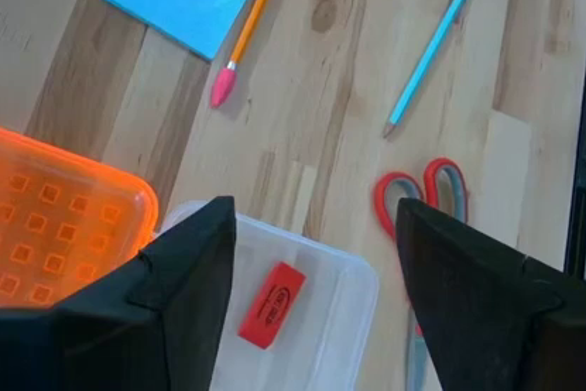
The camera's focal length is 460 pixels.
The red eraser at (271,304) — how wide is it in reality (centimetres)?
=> 2.2 centimetres or so.
